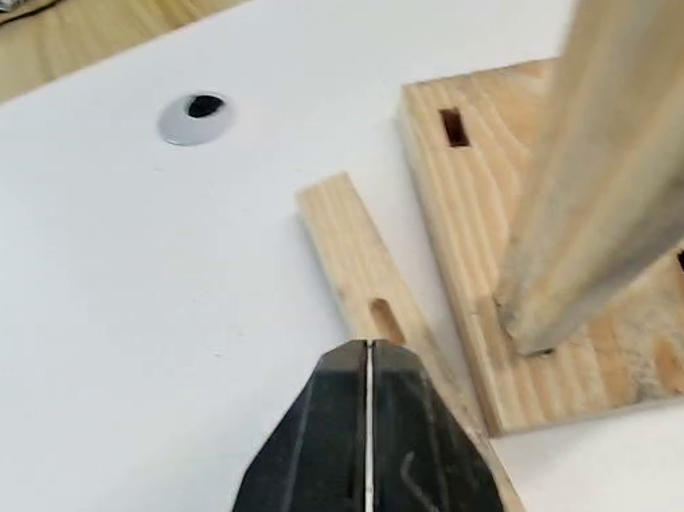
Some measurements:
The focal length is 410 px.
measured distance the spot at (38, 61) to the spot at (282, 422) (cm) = 51.9
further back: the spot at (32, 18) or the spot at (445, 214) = spot at (32, 18)
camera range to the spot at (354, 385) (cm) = 7.2
